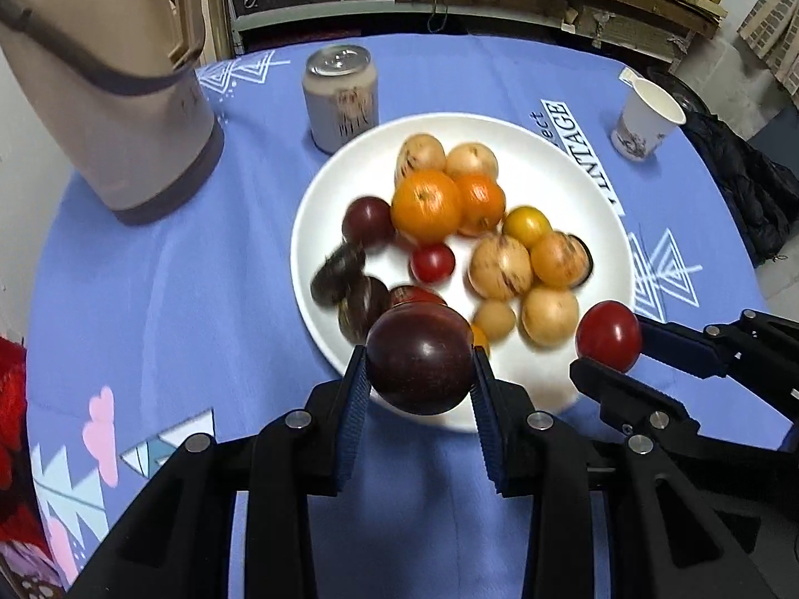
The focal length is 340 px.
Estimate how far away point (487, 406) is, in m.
0.089
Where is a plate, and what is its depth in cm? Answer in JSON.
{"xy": [558, 187], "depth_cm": 28.7}
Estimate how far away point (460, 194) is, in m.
0.224
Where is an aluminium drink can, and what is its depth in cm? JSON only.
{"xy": [339, 98], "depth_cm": 24.5}
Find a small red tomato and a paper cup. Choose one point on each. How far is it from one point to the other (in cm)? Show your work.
Small red tomato: pixel (431, 263), depth ≈ 22.7 cm
Paper cup: pixel (645, 121), depth ≈ 28.8 cm
Difference in the image plane ≈ 28.3 cm
Depth difference = 28.8 - 22.7 = 6.1 cm
Straight-line distance = √(difference in the image plane² + depth difference²) = √(28.3² + 6.1²) = 28.9 cm
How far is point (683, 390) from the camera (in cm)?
22.7
